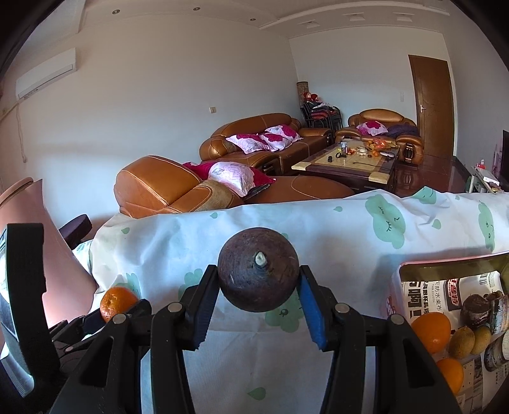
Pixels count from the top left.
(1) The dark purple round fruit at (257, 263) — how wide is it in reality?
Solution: 4.6 centimeters
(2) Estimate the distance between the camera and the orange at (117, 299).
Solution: 13.8 centimeters
